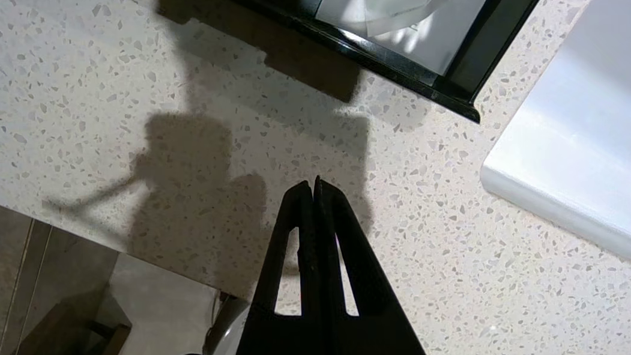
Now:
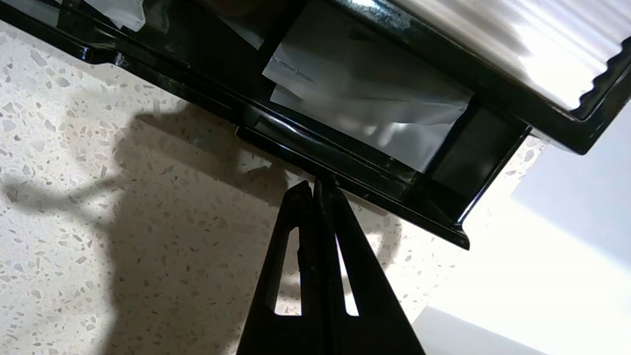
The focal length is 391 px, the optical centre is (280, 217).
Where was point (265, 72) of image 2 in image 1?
out of view
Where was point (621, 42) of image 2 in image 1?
out of view
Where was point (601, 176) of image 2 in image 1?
out of view
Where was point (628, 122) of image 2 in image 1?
out of view
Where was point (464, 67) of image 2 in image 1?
out of view
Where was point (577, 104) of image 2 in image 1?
out of view
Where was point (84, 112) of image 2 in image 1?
out of view
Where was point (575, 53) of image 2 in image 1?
out of view
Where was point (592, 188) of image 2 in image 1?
out of view
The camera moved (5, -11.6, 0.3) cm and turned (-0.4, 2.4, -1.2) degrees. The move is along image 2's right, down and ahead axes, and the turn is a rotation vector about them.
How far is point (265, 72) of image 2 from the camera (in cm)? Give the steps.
Match in image 1: out of view, so can't triangulate
Depth: about 14.7 cm
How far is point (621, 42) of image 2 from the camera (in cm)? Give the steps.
Match in image 1: out of view, so can't triangulate
Depth: about 10.0 cm
